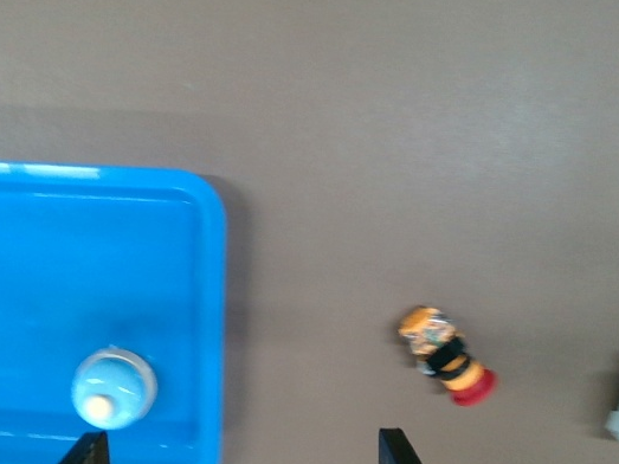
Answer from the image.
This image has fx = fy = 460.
in-plane offset from the gripper's centerline to the blue tray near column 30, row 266: 0.186 metres to the left, 0.039 metres up.
TCP to the blue tray along tool axis: 0.215 metres.
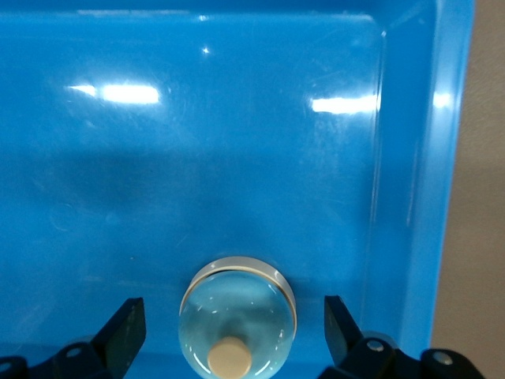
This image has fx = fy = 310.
in-plane offset from the gripper's centerline to the blue tray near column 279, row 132: 0.024 metres to the right, 0.090 metres up.
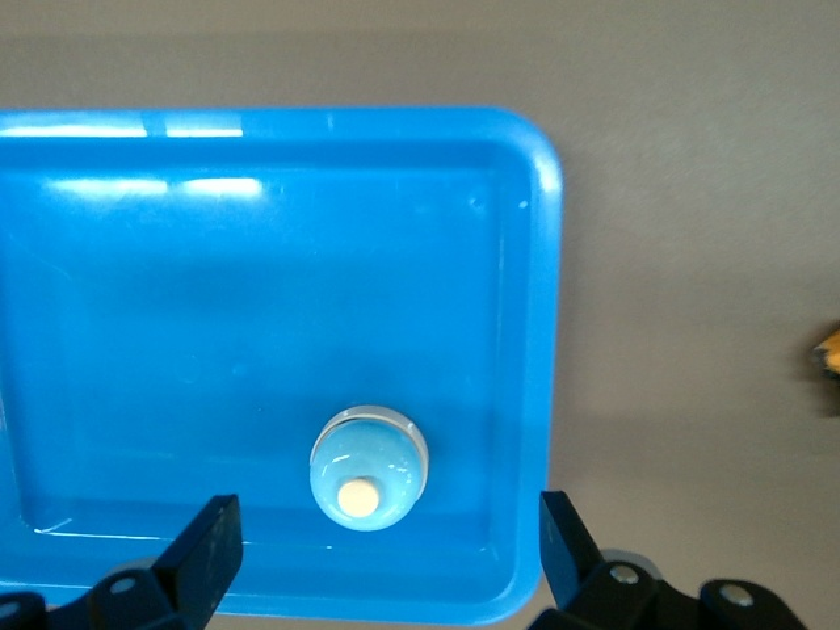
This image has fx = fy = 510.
in-plane offset from the gripper's centerline to the blue tray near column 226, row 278: 0.093 metres to the left, 0.067 metres up.
